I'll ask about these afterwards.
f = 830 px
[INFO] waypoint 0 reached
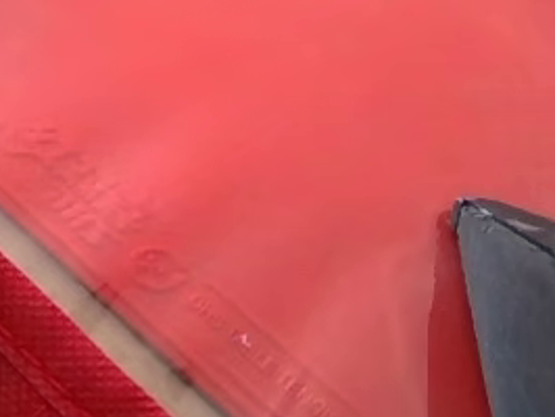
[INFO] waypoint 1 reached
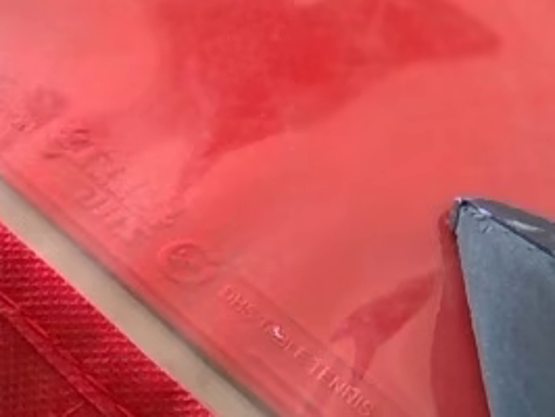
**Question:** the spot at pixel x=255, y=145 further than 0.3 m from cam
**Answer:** no

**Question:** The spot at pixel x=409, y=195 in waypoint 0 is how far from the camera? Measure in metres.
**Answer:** 0.129

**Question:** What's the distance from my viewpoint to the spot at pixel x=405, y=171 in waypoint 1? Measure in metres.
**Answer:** 0.131

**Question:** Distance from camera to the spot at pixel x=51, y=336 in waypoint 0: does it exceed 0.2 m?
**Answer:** no

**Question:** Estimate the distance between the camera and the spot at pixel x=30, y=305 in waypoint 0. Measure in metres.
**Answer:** 0.114

